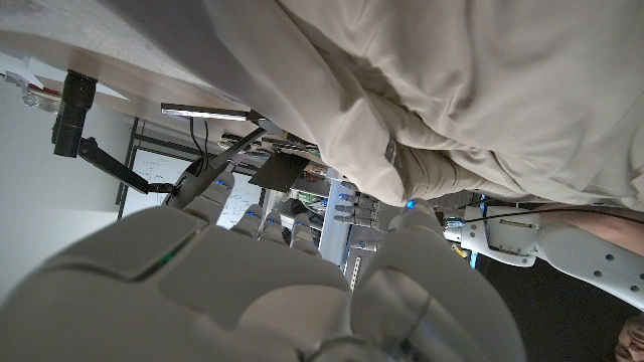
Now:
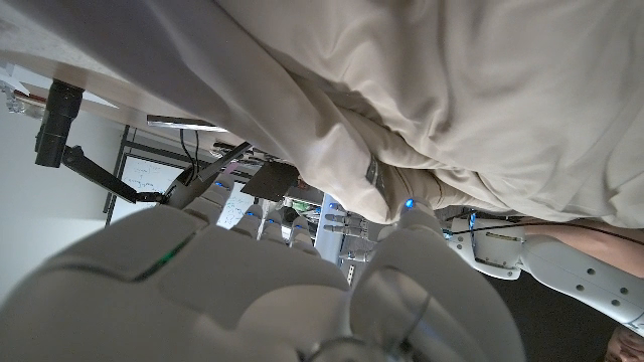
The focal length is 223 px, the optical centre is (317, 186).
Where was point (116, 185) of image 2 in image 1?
[129, 176]
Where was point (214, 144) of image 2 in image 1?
[222, 135]
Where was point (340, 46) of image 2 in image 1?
[366, 17]
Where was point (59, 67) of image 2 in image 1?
[74, 57]
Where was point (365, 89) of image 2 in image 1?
[386, 66]
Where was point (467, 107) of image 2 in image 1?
[492, 79]
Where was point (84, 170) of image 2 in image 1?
[98, 161]
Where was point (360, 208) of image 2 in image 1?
[376, 189]
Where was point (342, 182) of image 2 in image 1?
[361, 161]
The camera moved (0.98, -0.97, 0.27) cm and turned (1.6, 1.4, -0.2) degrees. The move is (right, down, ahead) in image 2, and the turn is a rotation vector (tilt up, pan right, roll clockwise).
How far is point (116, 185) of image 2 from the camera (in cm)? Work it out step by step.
Same point in image 1: (129, 176)
Lens distortion: small
Corrected for the turn = (129, 176) rotated by (-1.6, -1.4, 0.2) degrees = (120, 181)
Shift in x = 120 - 116 = 4 px, too small to triangulate
Estimated depth: about 76.9 cm
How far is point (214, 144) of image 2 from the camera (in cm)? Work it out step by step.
Same point in image 1: (222, 135)
Lens distortion: small
Corrected for the turn = (222, 135) rotated by (-1.6, -1.4, 0.2) degrees = (216, 141)
Shift in y = 141 - 144 = -3 px, too small to triangulate
Estimated depth: about 94.9 cm
